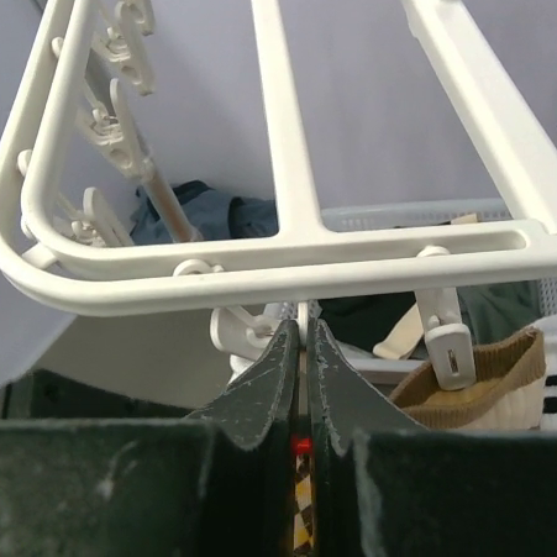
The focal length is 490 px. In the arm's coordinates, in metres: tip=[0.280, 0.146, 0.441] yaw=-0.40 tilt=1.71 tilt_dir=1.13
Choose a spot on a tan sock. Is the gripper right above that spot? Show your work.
Tan sock: pixel (505, 397)
Going straight down, the gripper lands at: (305, 330)
Error right in the picture ≈ 0.064 m
Error up in the picture ≈ 0.006 m (measured parallel to the ground, though from here the point appears below the landing spot)
Picture right, in the arm's axes = (cos(yaw), sin(yaw)) = (cos(-0.40), sin(-0.40)) = (0.921, -0.389)
Picture up, in the arm's axes = (-sin(yaw), cos(yaw)) = (0.389, 0.921)
Move = error right × picture right + error up × picture up = 0.064 × (0.921, -0.389) + 0.006 × (0.389, 0.921) = (0.061, -0.019) m
New position = tip + move = (0.280, 0.146) + (0.061, -0.019) = (0.341, 0.127) m
Distance to move = √(0.061² + (-0.019)²) = 0.064 m
Lined up (within 0.02 m)? 0.064 ≥ 0.02, so no
